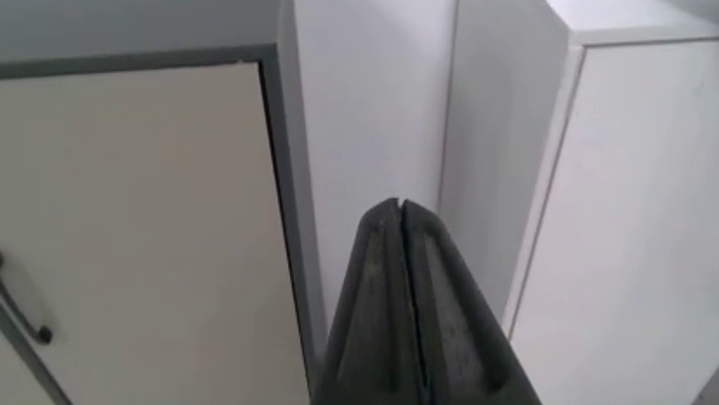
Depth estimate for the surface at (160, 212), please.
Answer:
38.1 centimeters.
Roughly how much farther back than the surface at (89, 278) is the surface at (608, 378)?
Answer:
14.0 centimeters.
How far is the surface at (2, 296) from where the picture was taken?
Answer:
39.8 centimeters.
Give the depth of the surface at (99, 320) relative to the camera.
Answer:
44.3 centimeters.
